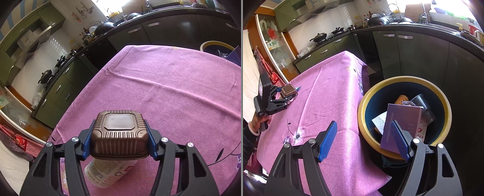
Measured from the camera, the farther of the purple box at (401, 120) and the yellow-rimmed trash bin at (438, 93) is the yellow-rimmed trash bin.
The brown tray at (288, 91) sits 11 inches from the camera.
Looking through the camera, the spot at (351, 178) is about 4 inches away.
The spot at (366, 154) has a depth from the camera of 6 inches.
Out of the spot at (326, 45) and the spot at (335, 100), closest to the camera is the spot at (335, 100).
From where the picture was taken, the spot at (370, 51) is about 45 inches away.
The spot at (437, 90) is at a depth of 7 inches.
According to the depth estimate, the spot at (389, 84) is 11 inches from the camera.
